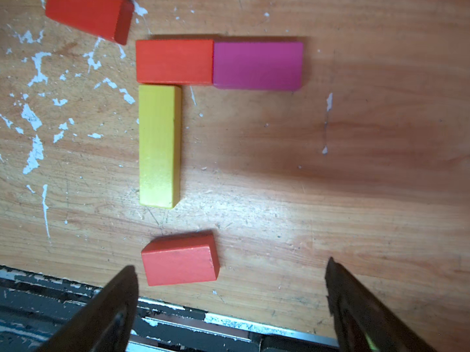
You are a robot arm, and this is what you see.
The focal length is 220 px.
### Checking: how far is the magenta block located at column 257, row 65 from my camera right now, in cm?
15 cm

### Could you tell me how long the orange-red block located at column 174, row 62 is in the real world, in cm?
6 cm

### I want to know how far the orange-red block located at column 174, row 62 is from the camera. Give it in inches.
6 in

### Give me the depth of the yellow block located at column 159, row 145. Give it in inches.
7 in

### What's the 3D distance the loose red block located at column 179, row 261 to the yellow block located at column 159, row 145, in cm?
9 cm

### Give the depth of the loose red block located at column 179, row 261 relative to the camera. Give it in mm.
179 mm

